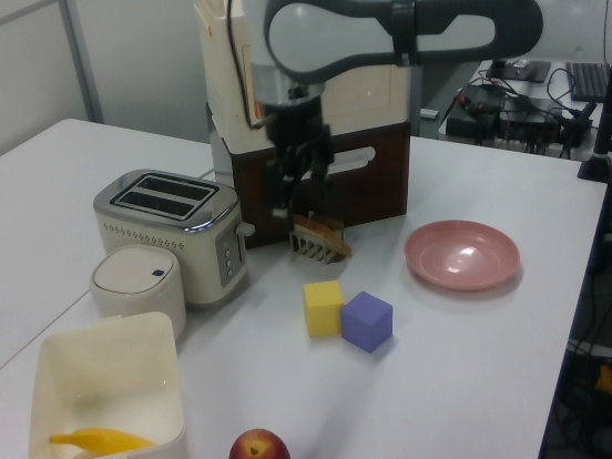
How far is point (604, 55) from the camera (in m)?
0.594
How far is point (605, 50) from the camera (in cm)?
58.7
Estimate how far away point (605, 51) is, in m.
0.588
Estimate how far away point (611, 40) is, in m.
0.576
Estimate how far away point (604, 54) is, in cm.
59.3
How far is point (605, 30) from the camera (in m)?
0.572
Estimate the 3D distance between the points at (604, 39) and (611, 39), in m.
0.005
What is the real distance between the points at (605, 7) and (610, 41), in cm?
3.1
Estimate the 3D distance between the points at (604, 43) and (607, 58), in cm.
2.0
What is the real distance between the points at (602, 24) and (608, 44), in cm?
2.0
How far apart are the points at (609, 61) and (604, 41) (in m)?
0.031
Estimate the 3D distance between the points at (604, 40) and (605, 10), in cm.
2.7
